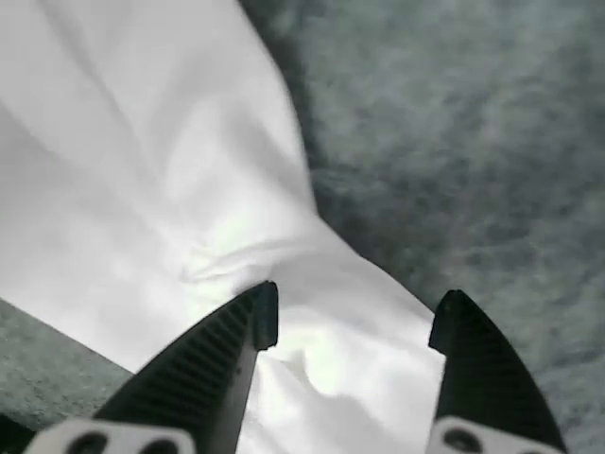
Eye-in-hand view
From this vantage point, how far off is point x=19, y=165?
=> approximately 5.0in
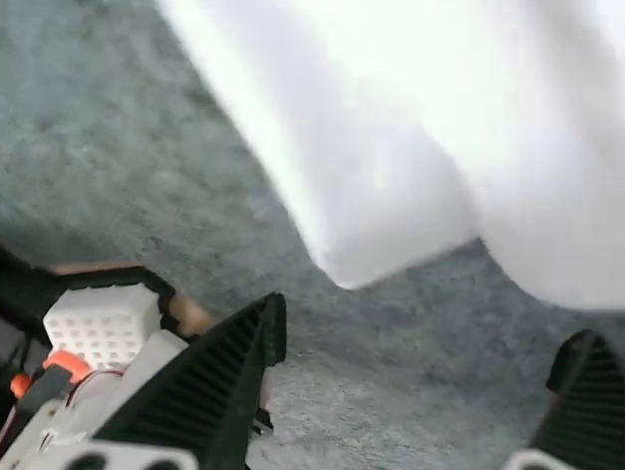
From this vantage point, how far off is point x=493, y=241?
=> approximately 5.4in
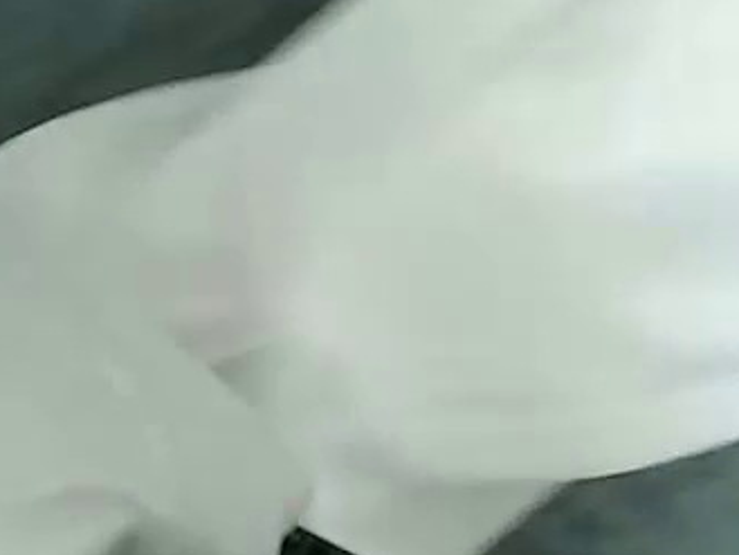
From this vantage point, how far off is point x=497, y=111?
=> approximately 7.0in
